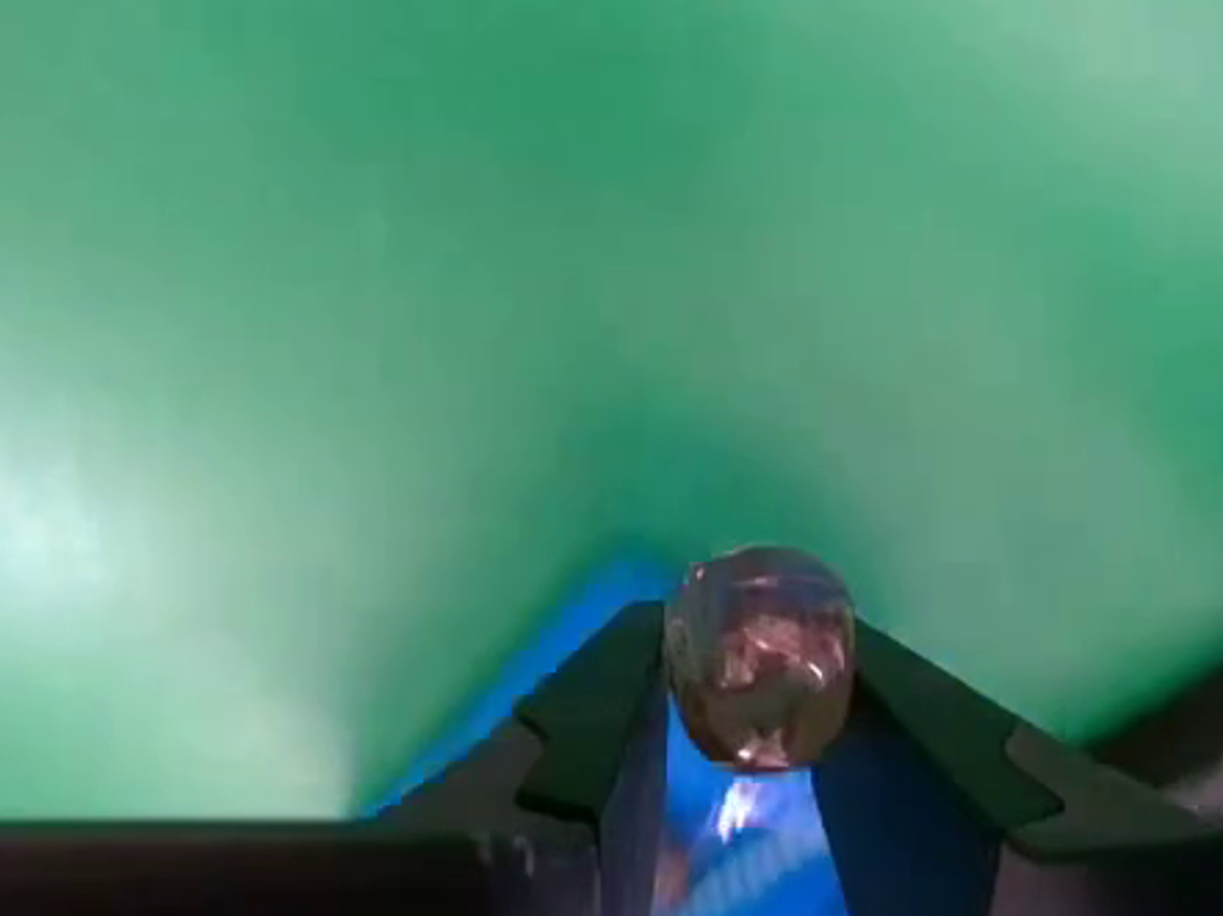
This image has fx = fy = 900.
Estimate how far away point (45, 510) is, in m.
0.176
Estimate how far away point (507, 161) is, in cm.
14.1
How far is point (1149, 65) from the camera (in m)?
0.134
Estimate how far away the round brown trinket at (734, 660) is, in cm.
8.1
